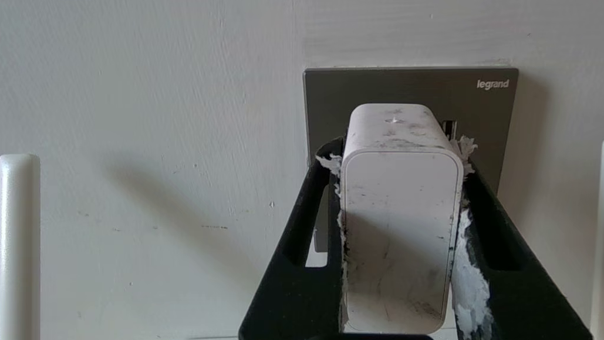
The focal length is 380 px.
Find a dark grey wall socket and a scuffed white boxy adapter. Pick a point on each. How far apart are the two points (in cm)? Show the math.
Dark grey wall socket: at (466, 95), depth ≈ 17.2 cm
Scuffed white boxy adapter: at (401, 172), depth ≈ 10.0 cm
Difference across the image ≈ 5.1 cm
Depth difference = 17.2 − 10.0 = 7.2 cm
Distance = √(difference across the image² + depth difference²) = √(5.1² + 7.2²) = 8.8 cm
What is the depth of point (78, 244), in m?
0.217
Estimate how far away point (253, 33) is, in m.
0.171
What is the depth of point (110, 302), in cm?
23.4
